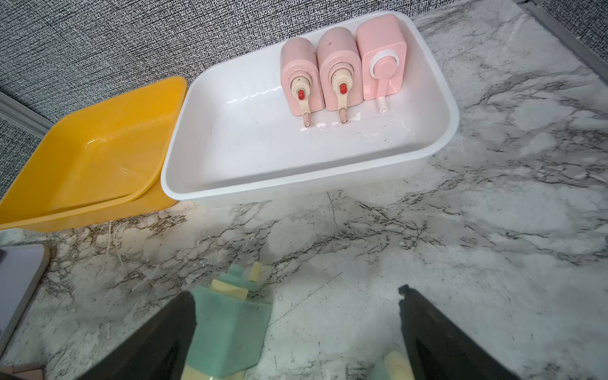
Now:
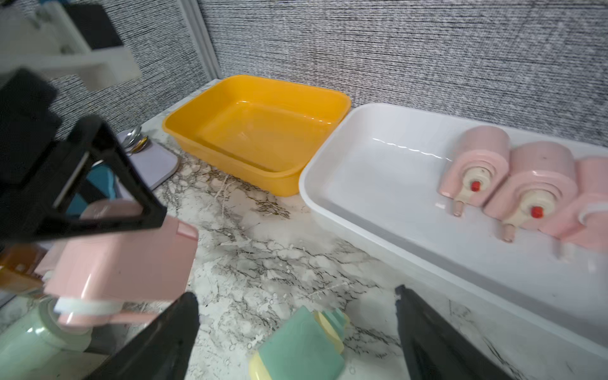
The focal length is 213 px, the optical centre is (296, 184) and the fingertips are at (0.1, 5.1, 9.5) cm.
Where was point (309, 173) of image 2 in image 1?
[169, 171]
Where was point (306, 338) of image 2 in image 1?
[202, 309]
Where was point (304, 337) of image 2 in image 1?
[200, 309]
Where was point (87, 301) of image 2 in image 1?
out of view
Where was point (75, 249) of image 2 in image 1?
out of view
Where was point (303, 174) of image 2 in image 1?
[163, 176]
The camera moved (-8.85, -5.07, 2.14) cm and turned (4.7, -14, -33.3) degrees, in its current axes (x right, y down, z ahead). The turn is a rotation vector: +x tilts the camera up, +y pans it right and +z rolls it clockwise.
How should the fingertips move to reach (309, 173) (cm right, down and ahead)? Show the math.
Match in image 1: (169, 171)
Lens distortion: small
With the camera's turn undone = (169, 171) rotated by (-4.7, 14, 33.3) degrees = (250, 141)
Parallax in x = 250 - 309 = -59 px
Pixels from centre = 250 - 296 = -46 px
Depth = (focal length * move right - pixels from centre * move ahead) / parallax = (213 * (-8.85) - (-46) * 2.14) / (-59) = (-1885.05 - (-98.44)) / (-59) = -1786.61 / (-59) = 30.3 cm
Right of the camera = (x - centre x) * depth / focal length = (309 - 296) * 30.3 / 213 = 1.8 cm
Down from the camera = (y - centre y) * depth / focal length = (173 - 184) * 30.3 / 213 = -1.6 cm
From the fingertips = (right, down, depth) - fingertips = (1.8, -1.6, 30.3) - (0.1, 5.1, 9.5) = (1.7, -6.7, 20.8) cm
Between the fingers? no
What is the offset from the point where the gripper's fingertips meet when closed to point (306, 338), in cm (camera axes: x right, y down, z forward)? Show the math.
Match in image 1: (202, 309)
Lens distortion: small
With the camera's turn undone = (202, 309) rotated by (-4.7, 14, 33.3) degrees = (202, 263)
Parallax in x = 202 - 306 = -104 px
Pixels from centre = 202 - 296 = -94 px
Depth = (focal length * move right - pixels from centre * move ahead) / parallax = (213 * (-8.85) - (-94) * 2.14) / (-104) = (-1885.05 - (-201.16)) / (-104) = -1683.89 / (-104) = 16.2 cm
Right of the camera ~ 0.8 cm
Down from the camera ~ 11.0 cm
From the fingertips = (right, down, depth) - fingertips = (0.8, 11.0, 16.2) - (0.1, 5.1, 9.5) = (0.7, 5.9, 6.7) cm
Between the fingers? no
